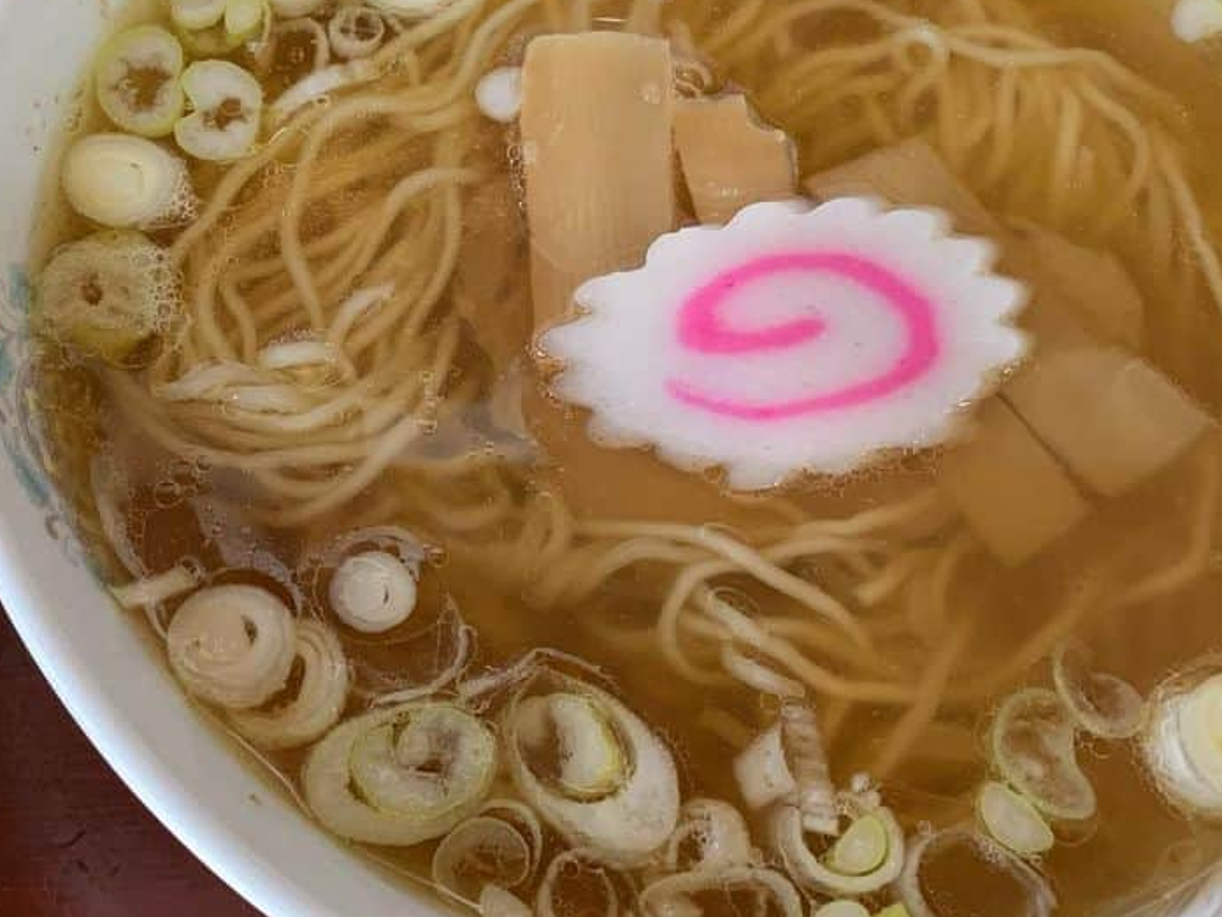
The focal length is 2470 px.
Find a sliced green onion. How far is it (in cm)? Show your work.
Location: (401, 772)
Edges: (304, 796), (497, 747)
Size in the image = √((497 − 304)² + (796 − 747)²) = 199 px
Actual size ≈ 2.2 cm
Distance = focal length × actual size ÷ size in the image = 2470 × 2.2 ÷ 199 = 27.3 cm
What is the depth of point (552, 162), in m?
0.30
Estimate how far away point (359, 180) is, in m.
0.31
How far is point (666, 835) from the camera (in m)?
0.27
